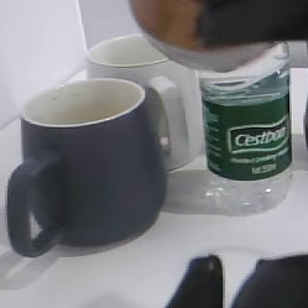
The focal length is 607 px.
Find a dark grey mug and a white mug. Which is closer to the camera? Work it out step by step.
Dark grey mug: pixel (94, 167), depth ~ 35.4 cm
White mug: pixel (136, 59), depth ~ 46.9 cm
Depths: 35.4 < 46.9
Closer: dark grey mug
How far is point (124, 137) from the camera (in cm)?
35.9
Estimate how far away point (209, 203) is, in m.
0.418
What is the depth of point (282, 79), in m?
0.379
